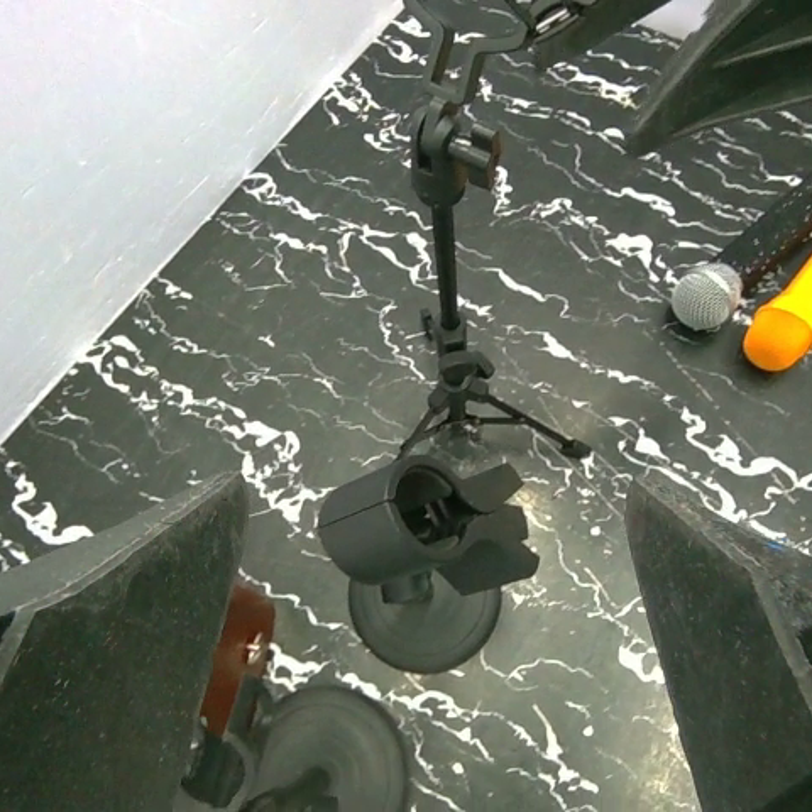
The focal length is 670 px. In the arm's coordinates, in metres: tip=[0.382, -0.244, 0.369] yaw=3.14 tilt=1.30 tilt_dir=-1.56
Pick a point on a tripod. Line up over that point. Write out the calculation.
Tripod: at (454, 151)
Spot straight below the gripper: (463, 642)
Error right in the picture ≈ 0.003 m
Error up in the picture ≈ 0.146 m
Picture right, in the arm's axes = (cos(yaw), sin(yaw)) = (cos(3.14), sin(3.14)) = (-1.000, 0.002)
Picture up, in the arm's axes = (-sin(yaw), cos(yaw)) = (-0.002, -1.000)
Move = error right × picture right + error up × picture up = 0.003 × (-1.000, 0.002) + 0.146 × (-0.002, -1.000) = (-0.003, -0.146) m
Goal = tip + move = (0.382, -0.244) + (-0.003, -0.146) = (0.379, -0.390) m
Length of the move = √((-0.003)² + (-0.146)²) = 0.146 m
Lined up to begin with (within 0.02 m)? 0.146 ≥ 0.02, so no
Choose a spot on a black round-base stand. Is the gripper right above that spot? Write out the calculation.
Black round-base stand: at (428, 635)
Spot straight below the gripper: (463, 642)
Error right in the picture ≈ -0.024 m
Error up in the picture ≈ 0.005 m
Picture right, in the arm's axes = (cos(yaw), sin(yaw)) = (cos(3.14), sin(3.14)) = (-1.000, 0.002)
Picture up, in the arm's axes = (-sin(yaw), cos(yaw)) = (-0.002, -1.000)
Move = error right × picture right + error up × picture up = -0.024 × (-1.000, 0.002) + 0.005 × (-0.002, -1.000) = (0.024, -0.005) m
Goal = tip + move = (0.382, -0.244) + (0.024, -0.005) = (0.406, -0.249) m
Length of the move = √(0.024² + (-0.005)²) = 0.025 m
Lined up (within 0.02 m)? 0.025 ≥ 0.02, so no
